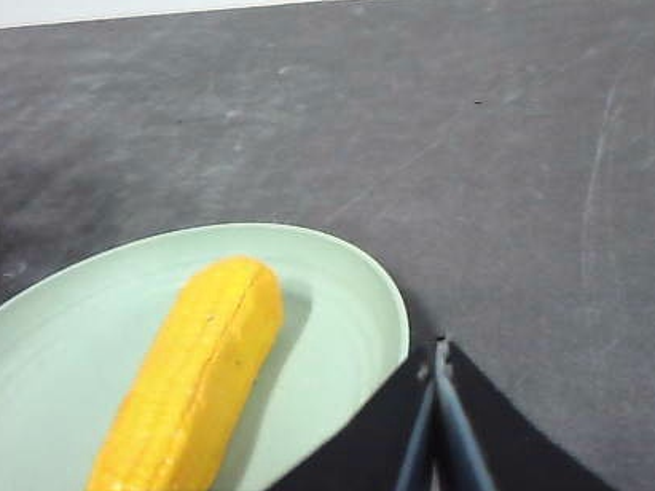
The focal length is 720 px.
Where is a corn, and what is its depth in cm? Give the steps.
Pixel: (193, 378)
Endpoints: (143, 365), (240, 412)
Span in pixels = sqrt((240 - 143)^2 + (412 - 365)^2) = 108 px
Real span ≈ 3.9 cm
Distance = focal length * real span / span in pixels = 720 * 3.9 / 108 = 26.0 cm
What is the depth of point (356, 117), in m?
0.506
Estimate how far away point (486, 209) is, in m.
0.389
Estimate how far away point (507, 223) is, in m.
0.375
